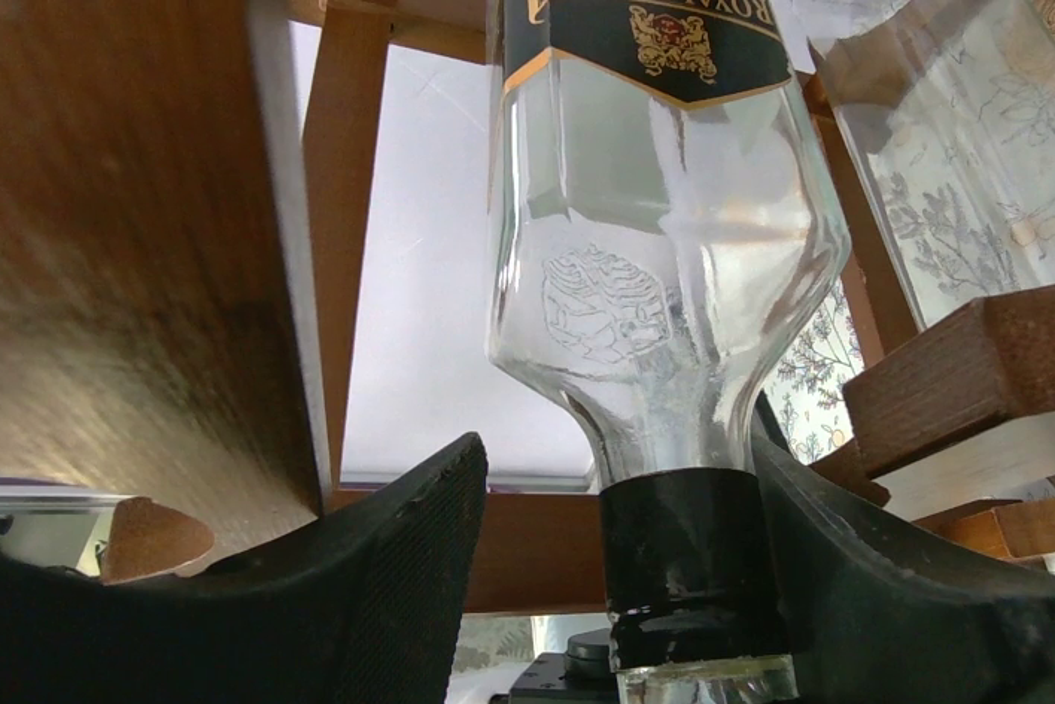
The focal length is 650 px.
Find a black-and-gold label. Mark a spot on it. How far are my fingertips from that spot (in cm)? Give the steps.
Where the fingertips would meet: pixel (610, 445), depth ≈ 14.9 cm
Black-and-gold label: pixel (693, 48), depth ≈ 12.4 cm
Forward = object depth − fingertip depth = 12.4 − 14.9 = -2.5 cm
Right of the fingertips ≈ 1.6 cm
Down from the fingertips ≈ -7.9 cm
Straight-line distance = √(forward² + right² + down²) = √((-2.5)² + 1.6² + (-7.9)²) = 8.4 cm
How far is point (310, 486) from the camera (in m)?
0.099
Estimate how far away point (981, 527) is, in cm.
20.0
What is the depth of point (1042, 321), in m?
0.075
